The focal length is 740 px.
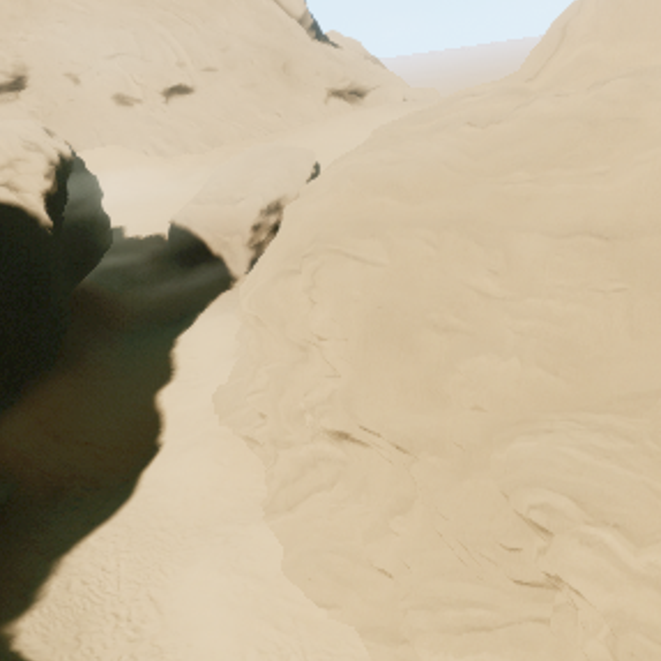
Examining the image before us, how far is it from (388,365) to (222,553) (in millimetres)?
9094

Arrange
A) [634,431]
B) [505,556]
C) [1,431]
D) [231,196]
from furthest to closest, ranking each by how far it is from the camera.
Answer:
[231,196] → [1,431] → [505,556] → [634,431]

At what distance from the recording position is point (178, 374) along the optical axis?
34111 mm

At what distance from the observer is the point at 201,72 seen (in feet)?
227

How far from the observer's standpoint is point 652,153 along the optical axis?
16.8m

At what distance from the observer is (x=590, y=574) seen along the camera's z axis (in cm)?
1276

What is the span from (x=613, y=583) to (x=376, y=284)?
8.99 metres

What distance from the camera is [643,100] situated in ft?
58.3

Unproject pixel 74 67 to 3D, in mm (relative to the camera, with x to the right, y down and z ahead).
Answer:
(-23088, -23854, 69930)

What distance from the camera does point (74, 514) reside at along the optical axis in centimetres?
2752

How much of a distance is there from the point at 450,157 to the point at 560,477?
387 inches

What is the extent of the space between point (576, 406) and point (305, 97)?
57.5 meters

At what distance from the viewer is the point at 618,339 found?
16.0 metres

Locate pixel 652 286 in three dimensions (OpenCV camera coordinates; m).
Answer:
(7.10, -0.94, 15.79)

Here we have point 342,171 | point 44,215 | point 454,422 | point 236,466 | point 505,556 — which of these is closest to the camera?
point 505,556

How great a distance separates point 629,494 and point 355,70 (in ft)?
211

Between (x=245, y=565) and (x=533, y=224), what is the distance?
12910 millimetres

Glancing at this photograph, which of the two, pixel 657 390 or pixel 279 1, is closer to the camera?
pixel 657 390

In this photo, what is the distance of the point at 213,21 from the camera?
2795 inches

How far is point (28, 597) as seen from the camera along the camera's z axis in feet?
76.4

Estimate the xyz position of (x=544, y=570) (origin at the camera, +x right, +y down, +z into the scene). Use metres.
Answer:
(4.16, 4.63, 13.82)

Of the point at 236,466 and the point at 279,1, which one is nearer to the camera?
the point at 236,466

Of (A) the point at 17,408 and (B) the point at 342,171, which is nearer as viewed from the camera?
(B) the point at 342,171
